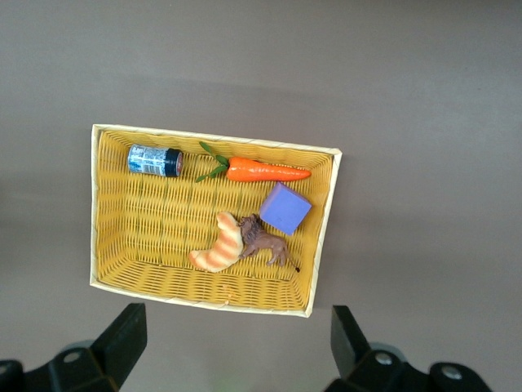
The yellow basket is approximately 38.3 centimetres in width.
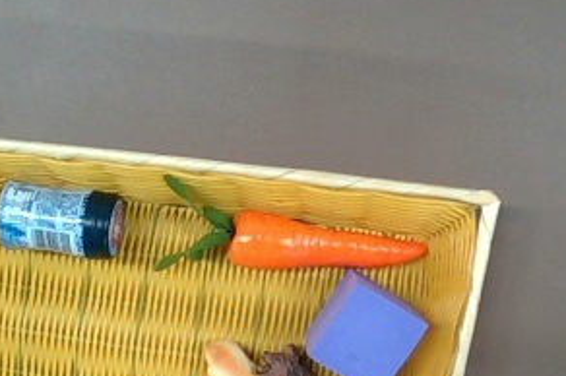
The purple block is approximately 7.0 centimetres in width.
